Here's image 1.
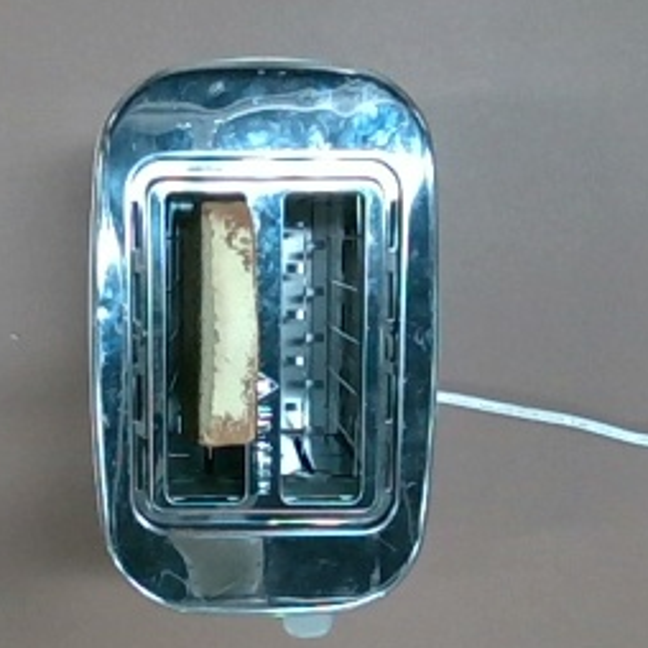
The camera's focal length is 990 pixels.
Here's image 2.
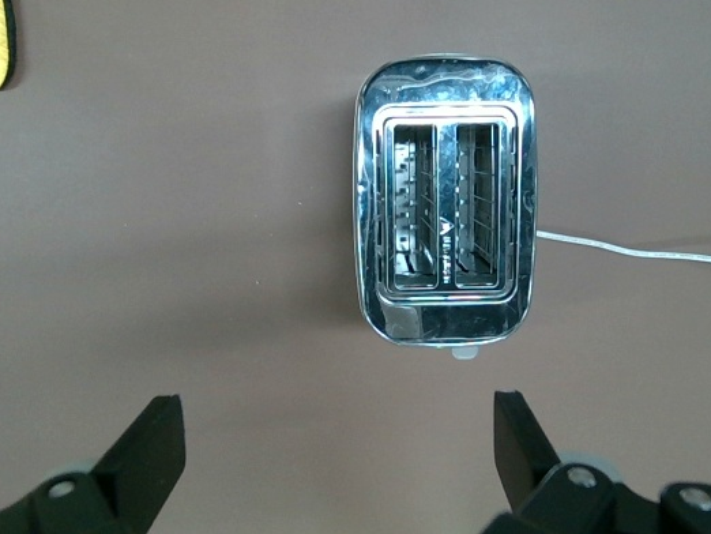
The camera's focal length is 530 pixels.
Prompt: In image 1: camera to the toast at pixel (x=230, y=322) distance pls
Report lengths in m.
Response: roughly 0.423 metres

